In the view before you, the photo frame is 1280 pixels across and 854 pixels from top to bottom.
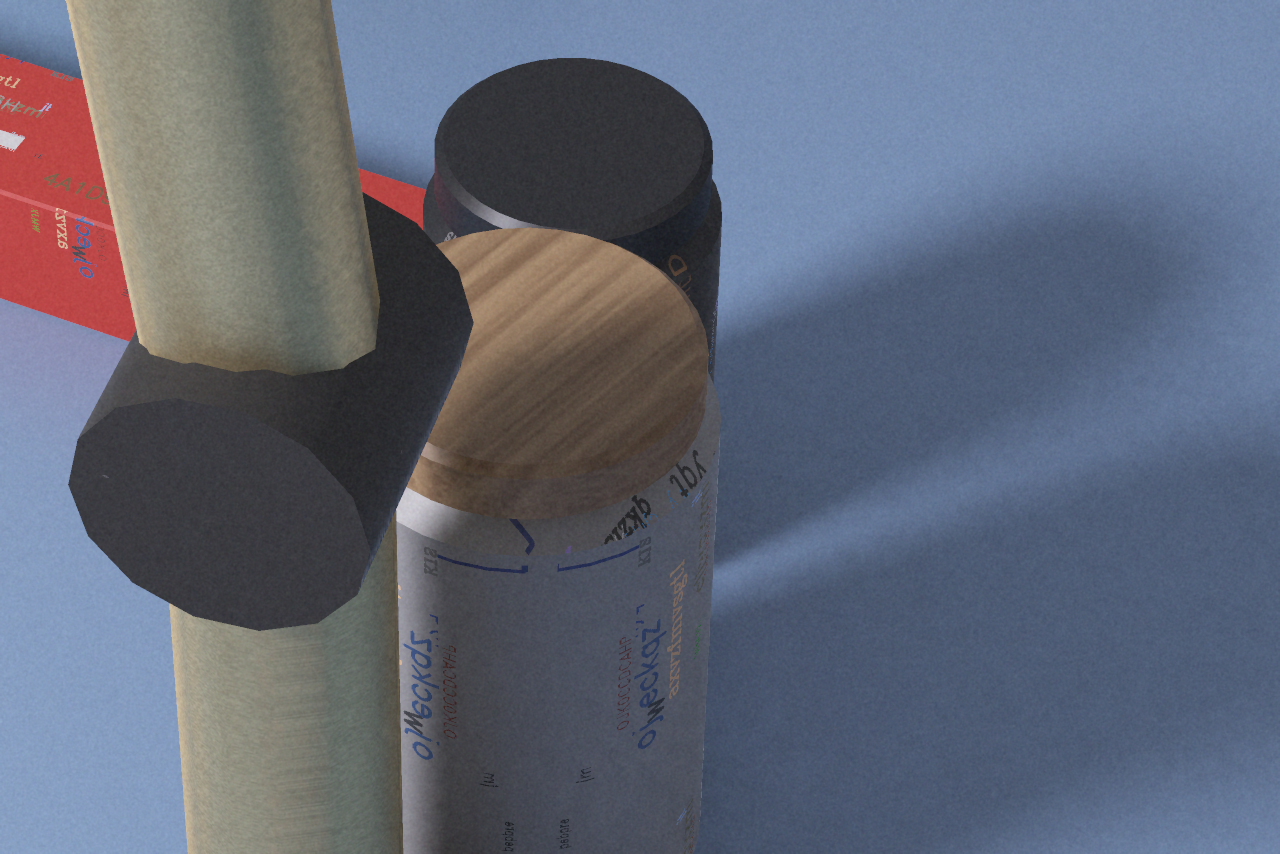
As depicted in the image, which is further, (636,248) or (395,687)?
(636,248)

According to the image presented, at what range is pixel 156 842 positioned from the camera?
37.92 inches

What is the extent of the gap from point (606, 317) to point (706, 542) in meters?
0.051

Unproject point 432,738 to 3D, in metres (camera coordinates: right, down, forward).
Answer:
(-0.042, 0.064, 0.894)

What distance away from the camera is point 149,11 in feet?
2.273

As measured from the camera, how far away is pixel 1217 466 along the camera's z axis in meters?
1.055

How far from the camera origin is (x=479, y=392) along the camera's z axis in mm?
854

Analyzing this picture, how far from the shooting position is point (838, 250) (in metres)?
1.106

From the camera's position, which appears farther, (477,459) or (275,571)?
(477,459)

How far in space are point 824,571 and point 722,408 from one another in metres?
0.059

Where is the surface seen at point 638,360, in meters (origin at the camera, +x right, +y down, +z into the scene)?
(0.000, -0.013, 0.861)

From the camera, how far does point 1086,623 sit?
1017mm

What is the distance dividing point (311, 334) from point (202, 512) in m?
0.039

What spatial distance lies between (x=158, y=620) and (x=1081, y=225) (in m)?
0.265

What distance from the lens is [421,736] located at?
89.6 cm

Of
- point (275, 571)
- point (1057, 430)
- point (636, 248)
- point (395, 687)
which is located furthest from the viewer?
point (1057, 430)

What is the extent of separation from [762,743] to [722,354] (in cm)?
12.7

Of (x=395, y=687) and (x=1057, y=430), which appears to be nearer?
(x=395, y=687)

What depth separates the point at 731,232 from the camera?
1.110 meters

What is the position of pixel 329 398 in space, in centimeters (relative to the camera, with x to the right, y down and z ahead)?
(-5.3, -0.5, 74.7)

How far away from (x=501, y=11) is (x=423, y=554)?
341 millimetres

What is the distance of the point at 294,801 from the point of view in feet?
2.697

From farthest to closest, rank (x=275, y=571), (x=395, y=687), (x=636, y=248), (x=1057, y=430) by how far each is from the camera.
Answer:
(x=1057, y=430) → (x=636, y=248) → (x=395, y=687) → (x=275, y=571)
